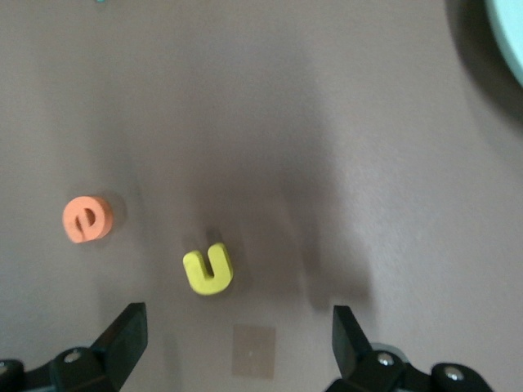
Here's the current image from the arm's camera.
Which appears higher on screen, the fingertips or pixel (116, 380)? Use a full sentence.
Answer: The fingertips are higher in the image.
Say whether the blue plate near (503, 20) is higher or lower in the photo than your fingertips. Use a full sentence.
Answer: In the photo, the blue plate near (503, 20) appears higher than the fingertips.
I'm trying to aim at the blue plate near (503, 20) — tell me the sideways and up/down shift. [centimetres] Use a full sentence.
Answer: To line the gripper up with the blue plate, it should move 11.9 centimetres right and 14.1 centimetres up.
